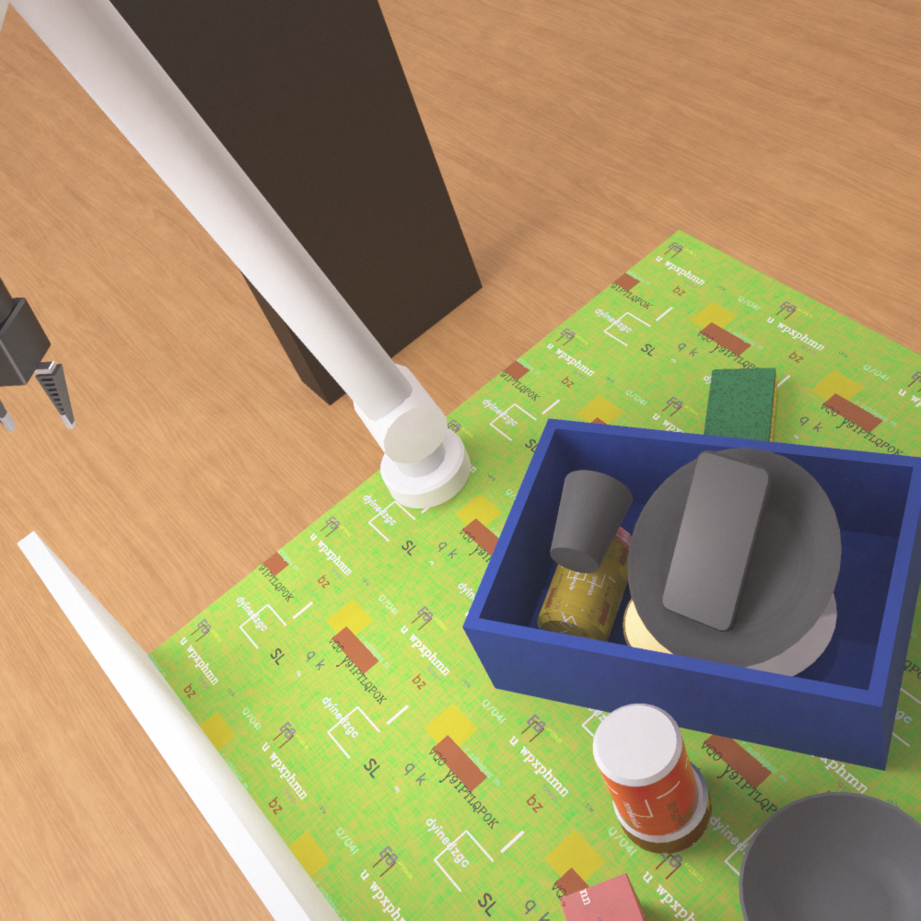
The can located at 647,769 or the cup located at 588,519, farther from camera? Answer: The cup.
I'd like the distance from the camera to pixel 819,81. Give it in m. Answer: ~2.68 m.
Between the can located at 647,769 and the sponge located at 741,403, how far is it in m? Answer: ~0.51 m.
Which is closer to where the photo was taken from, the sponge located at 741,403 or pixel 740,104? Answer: The sponge located at 741,403.
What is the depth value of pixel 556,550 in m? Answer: ~1.19 m.
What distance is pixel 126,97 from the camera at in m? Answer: ~0.98 m.
